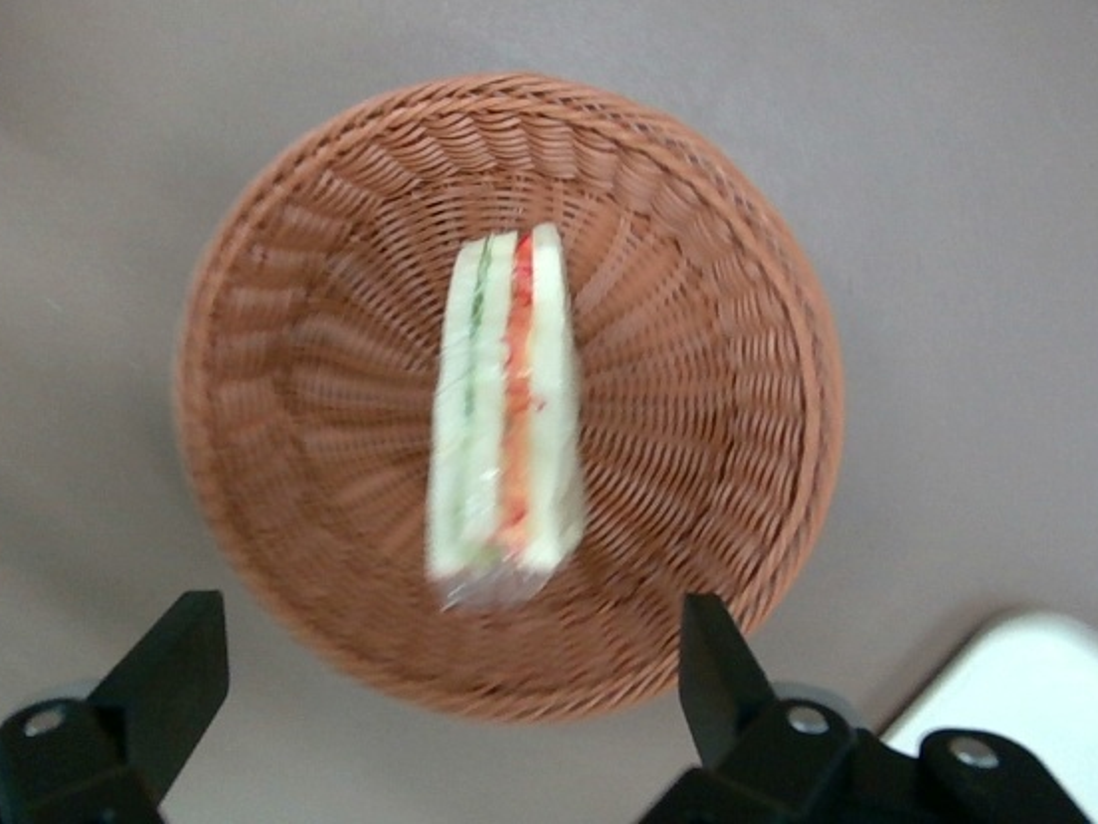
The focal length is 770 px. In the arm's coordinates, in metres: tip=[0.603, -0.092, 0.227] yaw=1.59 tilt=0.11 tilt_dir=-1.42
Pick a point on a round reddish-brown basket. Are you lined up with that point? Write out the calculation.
Round reddish-brown basket: at (713, 381)
Spot straight below the gripper: (517, 439)
Gap right in the image ≈ 0.084 m
Gap up in the image ≈ 0.002 m
Image right, in the arm's axes = (cos(yaw), sin(yaw)) = (cos(1.59), sin(1.59)) = (-0.019, 1.000)
Image up, in the arm's axes = (-sin(yaw), cos(yaw)) = (-1.000, -0.019)
Move = gap right × image right + gap up × image up = 0.084 × (-0.019, 1.000) + 0.002 × (-1.000, -0.019) = (-0.004, 0.084) m
Target = tip + move = (0.603, -0.092) + (-0.004, 0.084) = (0.599, -0.008) m
Length of the move = √((-0.004)² + 0.084²) = 0.084 m
Lined up (within 0.02 m)? 0.084 ≥ 0.02, so no
